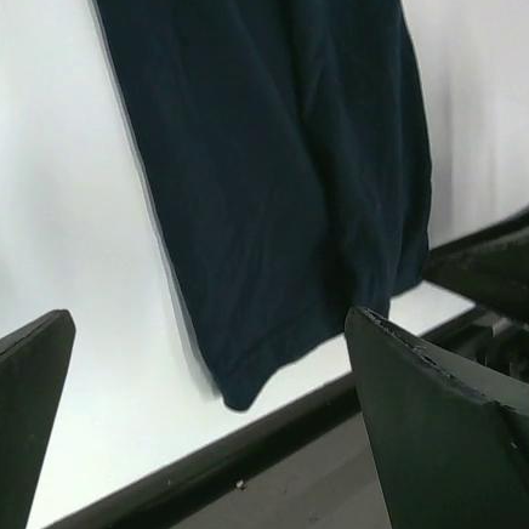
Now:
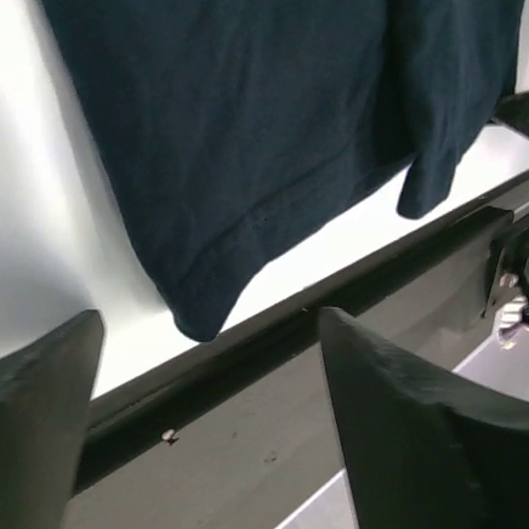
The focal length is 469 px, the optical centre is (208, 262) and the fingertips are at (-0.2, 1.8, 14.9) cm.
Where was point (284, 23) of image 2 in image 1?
[280, 233]
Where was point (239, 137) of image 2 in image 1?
[259, 294]
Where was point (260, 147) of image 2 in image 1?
[271, 299]
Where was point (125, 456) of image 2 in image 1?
[209, 498]
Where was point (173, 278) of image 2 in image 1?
[223, 372]
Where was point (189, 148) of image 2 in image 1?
[232, 299]
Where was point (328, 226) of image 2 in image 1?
[317, 349]
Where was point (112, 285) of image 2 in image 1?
[192, 383]
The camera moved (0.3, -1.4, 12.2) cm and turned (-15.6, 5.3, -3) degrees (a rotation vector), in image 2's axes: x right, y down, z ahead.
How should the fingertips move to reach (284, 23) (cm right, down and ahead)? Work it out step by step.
Same point in image 1: (280, 233)
Lens distortion: small
Corrected for the turn = (280, 233) rotated by (15.6, -5.3, 3) degrees = (244, 103)
Parallax in y = 103 − 23 = 80 px
Pixels from centre = 103 − 262 = -159 px
Depth = (focal length × move down − pixels from centre × move ahead) ÷ parallax = (469 × (-1.4) − (-159) × 12.2) ÷ 80 = (-656.6 − (-1939.8)) ÷ 80 = 1283.2 ÷ 80 = 16.0 cm
Right of the camera = (x − centre x) × depth ÷ focal length = (284 − 208) × 16.0 ÷ 469 = 2.6 cm
Down from the camera = (y − centre y) × depth ÷ focal length = (23 − 262) × 16.0 ÷ 469 = -8.2 cm
From the fingertips = (right, down, depth) − fingertips = (2.6, -8.2, 16.0) − (-0.2, 1.8, 14.9) = (2.8, -10.0, 1.1) cm
If I closed now, would that point be between the fingertips? no
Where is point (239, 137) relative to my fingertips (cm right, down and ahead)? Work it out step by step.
Same point in image 1: (259, 294)
Lens distortion: small
Corrected for the turn = (259, 294) rotated by (15.6, -5.3, 3) degrees = (217, 167)
Parallax in y = 167 − 137 = 30 px
Pixels from centre = 167 − 262 = -95 px
Depth = (focal length × move down − pixels from centre × move ahead) ÷ parallax = (469 × (-1.4) − (-95) × 12.2) ÷ 30 = (-656.6 − (-1159)) ÷ 30 = 502.4 ÷ 30 = 16.7 cm
Right of the camera = (x − centre x) × depth ÷ focal length = (239 − 208) × 16.7 ÷ 469 = 1.1 cm
Down from the camera = (y − centre y) × depth ÷ focal length = (137 − 262) × 16.7 ÷ 469 = -4.5 cm
From the fingertips = (right, down, depth) − fingertips = (1.1, -4.5, 16.7) − (-0.2, 1.8, 14.9) = (1.3, -6.3, 1.8) cm
If I closed now, would that point be between the fingertips? no
